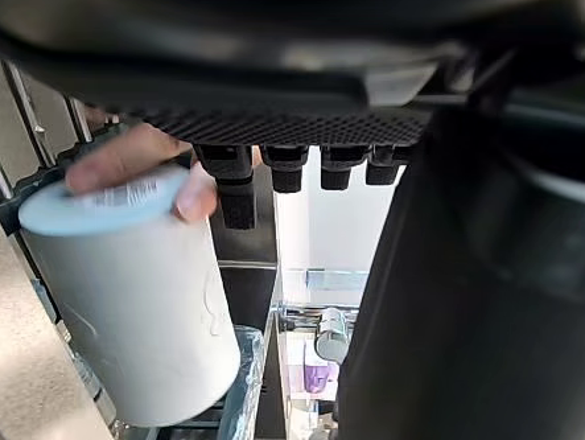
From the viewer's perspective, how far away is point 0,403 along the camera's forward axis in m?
0.10

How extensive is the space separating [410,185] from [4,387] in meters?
0.11

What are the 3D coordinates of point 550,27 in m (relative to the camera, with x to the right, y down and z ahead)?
(0.028, -0.020, 0.043)

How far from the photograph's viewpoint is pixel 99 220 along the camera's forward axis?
14.7 cm

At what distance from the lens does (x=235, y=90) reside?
2.08 inches

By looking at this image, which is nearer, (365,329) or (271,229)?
(365,329)

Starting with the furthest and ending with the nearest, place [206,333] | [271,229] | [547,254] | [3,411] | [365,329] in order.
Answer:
[271,229]
[206,333]
[3,411]
[365,329]
[547,254]

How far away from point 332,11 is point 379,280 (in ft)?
0.12

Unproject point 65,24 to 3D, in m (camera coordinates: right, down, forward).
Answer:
(-0.025, -0.022, 0.046)

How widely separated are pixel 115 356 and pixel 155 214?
0.232 feet

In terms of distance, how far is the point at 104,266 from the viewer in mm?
149

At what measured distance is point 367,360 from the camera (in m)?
0.06

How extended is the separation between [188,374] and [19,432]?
0.09 meters

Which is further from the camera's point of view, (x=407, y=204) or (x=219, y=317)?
(x=219, y=317)

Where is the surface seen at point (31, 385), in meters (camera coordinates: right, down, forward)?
(-0.073, 0.047, 0.110)

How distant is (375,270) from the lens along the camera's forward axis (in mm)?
65

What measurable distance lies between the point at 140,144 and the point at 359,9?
0.14 meters

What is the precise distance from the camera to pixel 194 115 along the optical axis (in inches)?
2.82

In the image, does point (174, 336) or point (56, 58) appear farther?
point (174, 336)

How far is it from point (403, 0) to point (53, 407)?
0.14 meters

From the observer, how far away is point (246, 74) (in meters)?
0.05

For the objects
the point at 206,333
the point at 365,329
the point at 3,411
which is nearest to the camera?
the point at 365,329

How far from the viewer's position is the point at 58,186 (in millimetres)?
170
